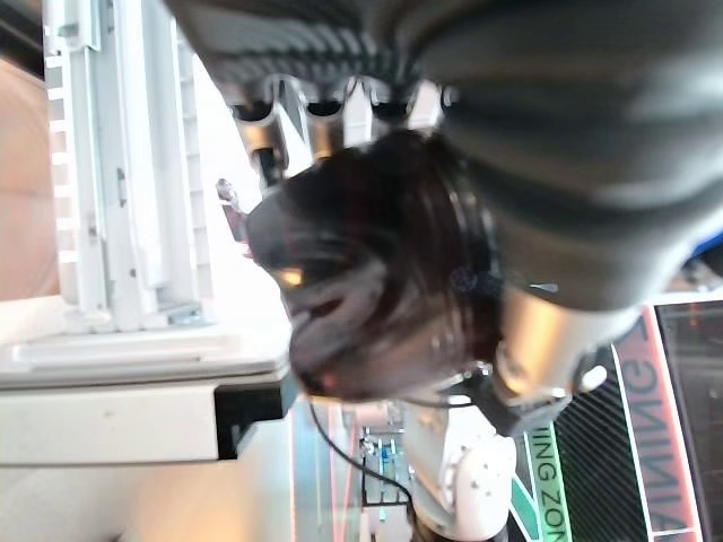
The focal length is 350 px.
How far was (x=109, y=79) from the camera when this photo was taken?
11.14 inches

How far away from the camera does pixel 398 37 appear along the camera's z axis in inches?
2.43

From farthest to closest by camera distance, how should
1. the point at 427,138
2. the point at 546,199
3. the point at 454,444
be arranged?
the point at 454,444 → the point at 427,138 → the point at 546,199

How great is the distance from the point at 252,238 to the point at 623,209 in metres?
0.088

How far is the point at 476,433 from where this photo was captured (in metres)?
0.197

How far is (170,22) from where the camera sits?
0.277m

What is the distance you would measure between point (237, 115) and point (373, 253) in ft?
0.222

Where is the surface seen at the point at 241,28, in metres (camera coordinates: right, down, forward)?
(-0.025, -0.052, 0.070)

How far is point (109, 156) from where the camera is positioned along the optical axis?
283 mm

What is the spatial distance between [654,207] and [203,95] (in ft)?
1.032

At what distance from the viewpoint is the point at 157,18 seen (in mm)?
280

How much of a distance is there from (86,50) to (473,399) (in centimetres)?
38.8

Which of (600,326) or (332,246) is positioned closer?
(600,326)

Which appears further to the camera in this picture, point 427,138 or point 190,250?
point 190,250

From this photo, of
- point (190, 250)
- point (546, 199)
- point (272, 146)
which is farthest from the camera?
point (190, 250)

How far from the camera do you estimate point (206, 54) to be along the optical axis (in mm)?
79

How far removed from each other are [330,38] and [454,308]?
6.5 centimetres

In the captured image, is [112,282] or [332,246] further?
[112,282]

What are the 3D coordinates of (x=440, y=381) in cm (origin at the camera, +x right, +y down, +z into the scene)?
(2.0, 2.5, 9.9)

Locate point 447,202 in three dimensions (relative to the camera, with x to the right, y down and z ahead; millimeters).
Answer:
(20, -22, 89)

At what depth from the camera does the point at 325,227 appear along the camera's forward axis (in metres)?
0.092

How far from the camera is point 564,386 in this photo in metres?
0.090

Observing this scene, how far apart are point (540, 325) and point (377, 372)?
0.041 meters
